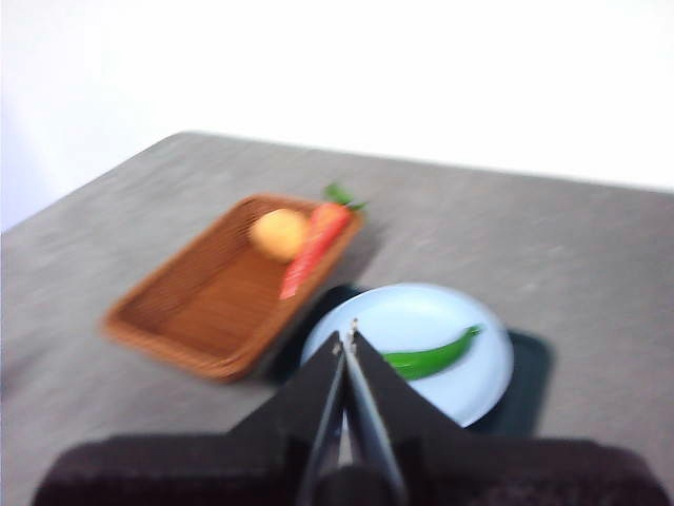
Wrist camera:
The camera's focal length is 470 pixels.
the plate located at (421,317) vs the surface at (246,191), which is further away The surface at (246,191).
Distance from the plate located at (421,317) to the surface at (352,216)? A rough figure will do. 6in.
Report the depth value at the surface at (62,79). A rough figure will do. 43in.
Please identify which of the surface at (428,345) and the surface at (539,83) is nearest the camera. The surface at (428,345).
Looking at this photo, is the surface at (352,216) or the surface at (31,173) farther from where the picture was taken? The surface at (31,173).
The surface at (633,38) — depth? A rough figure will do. 23in.
